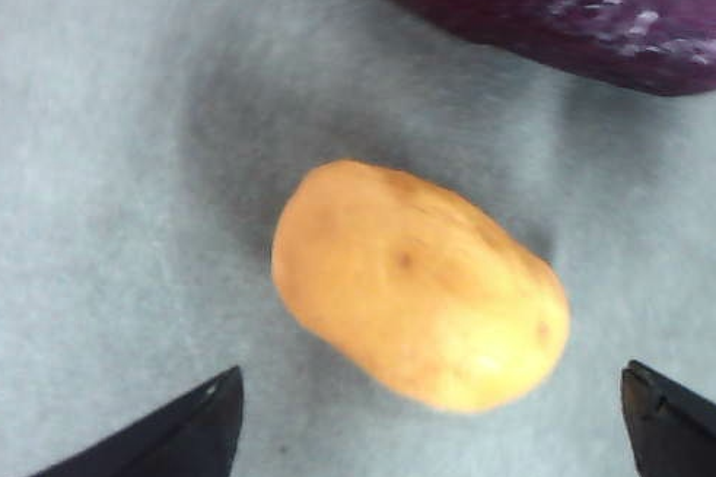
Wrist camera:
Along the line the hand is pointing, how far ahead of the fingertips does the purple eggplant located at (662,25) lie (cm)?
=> Looks like 10.8 cm.
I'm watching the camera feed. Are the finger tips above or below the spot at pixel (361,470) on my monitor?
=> The finger tips appear above the spot at pixel (361,470) in the picture.
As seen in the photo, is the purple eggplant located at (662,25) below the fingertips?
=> No.
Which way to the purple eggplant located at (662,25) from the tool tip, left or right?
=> For the purple eggplant located at (662,25), it's right.
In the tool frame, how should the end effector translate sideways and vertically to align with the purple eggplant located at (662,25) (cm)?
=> The gripper should go 7.2 cm to the right and 6.5 cm up.
